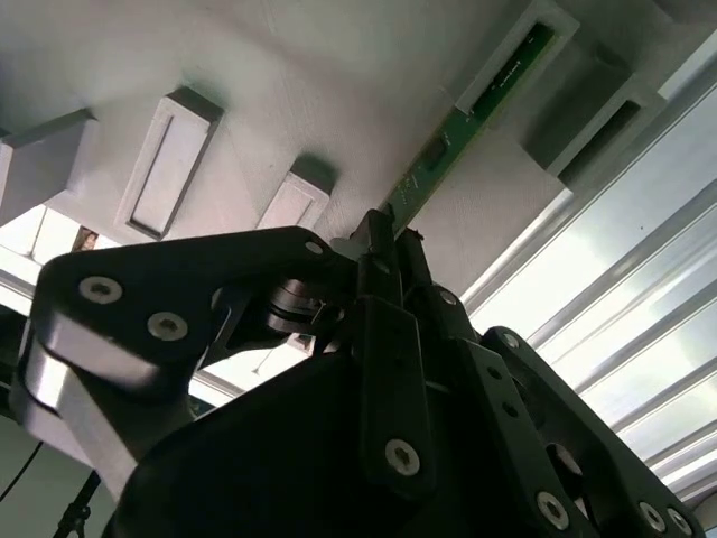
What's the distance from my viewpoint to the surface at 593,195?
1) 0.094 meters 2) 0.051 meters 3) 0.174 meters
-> 3
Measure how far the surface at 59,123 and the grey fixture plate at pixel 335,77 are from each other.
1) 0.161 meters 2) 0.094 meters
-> 2
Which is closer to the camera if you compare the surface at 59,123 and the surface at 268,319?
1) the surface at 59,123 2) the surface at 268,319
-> 2
